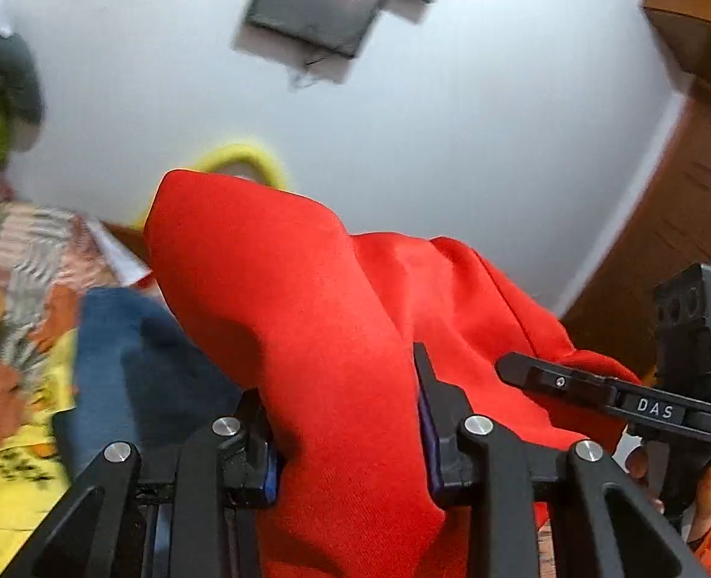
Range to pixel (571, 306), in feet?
About 7.2 ft.
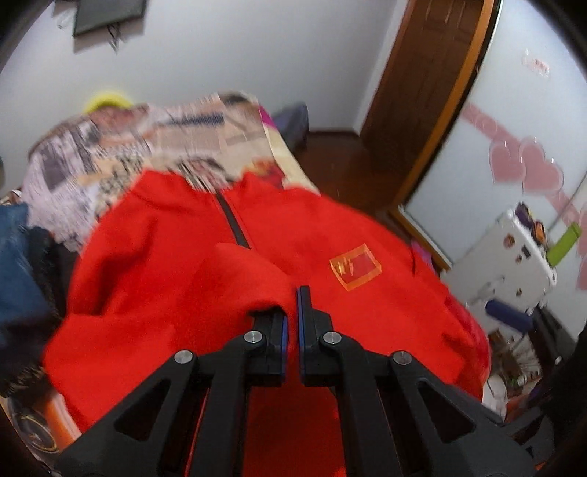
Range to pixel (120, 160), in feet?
About 1.2 ft.
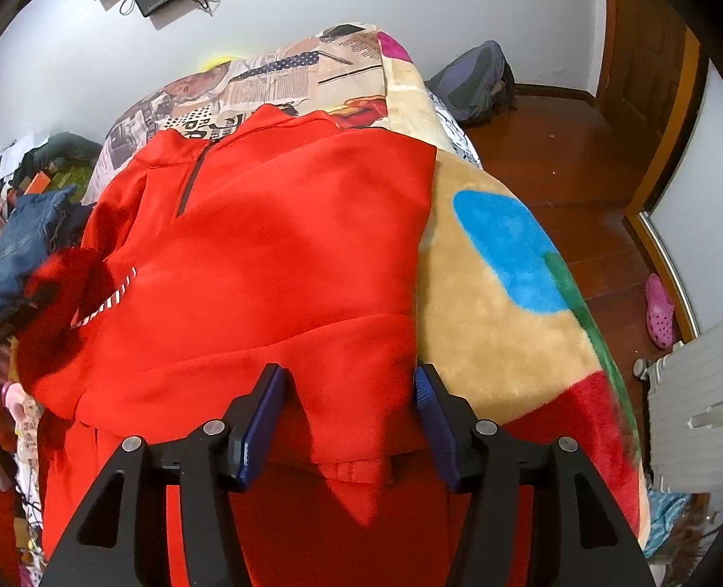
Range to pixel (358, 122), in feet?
About 1.3 ft.
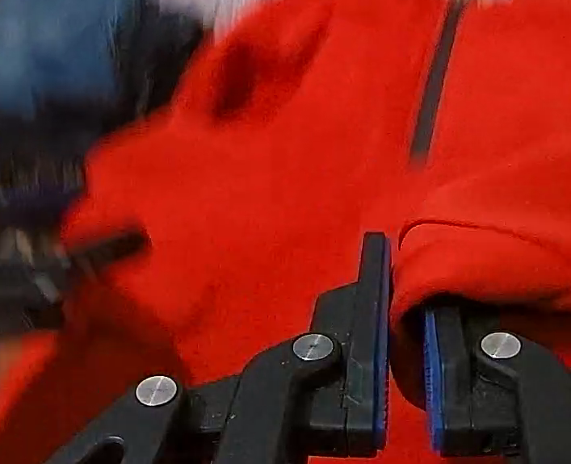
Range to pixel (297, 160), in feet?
About 1.0 ft.
